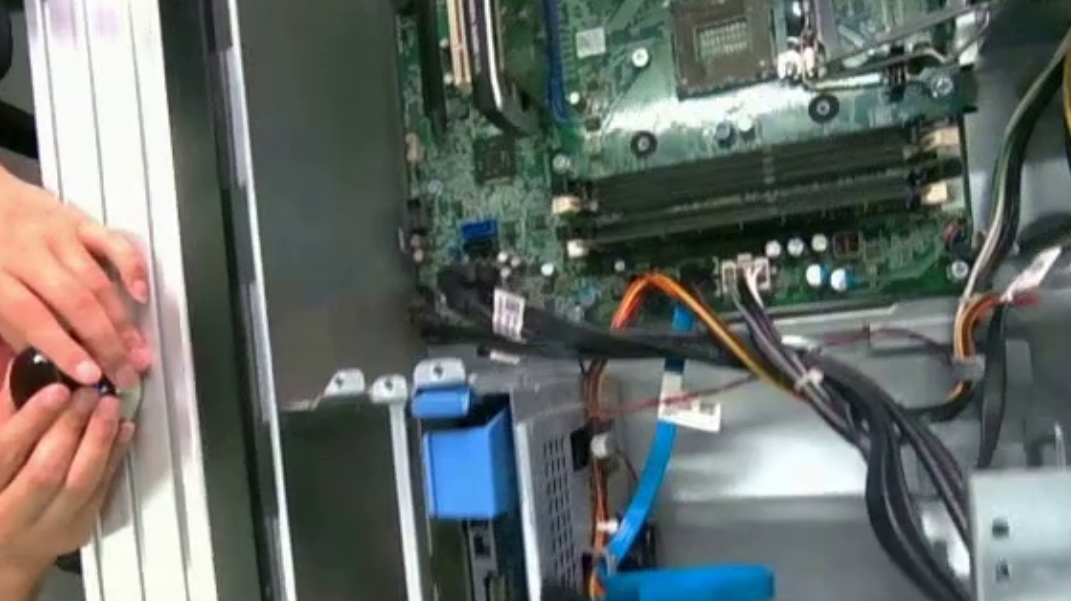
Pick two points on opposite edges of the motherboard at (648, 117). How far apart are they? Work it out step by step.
Real span ≈ 24.9 cm
Endpoints: (403, 117), (960, 117)
Apparent span = 960 - 403 = 557 px
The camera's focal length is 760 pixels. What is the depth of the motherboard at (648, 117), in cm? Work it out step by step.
Distance from the camera = focal length · real span / apparent span = 760 · 24.9 / 557 = 34.0 cm
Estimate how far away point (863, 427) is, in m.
0.260
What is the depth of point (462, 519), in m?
0.238
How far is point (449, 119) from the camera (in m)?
0.381
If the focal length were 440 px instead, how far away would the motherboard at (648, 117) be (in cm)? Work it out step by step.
Distance from the camera = focal length · real span / apparent span = 440 · 24.9 / 557 = 19.7 cm
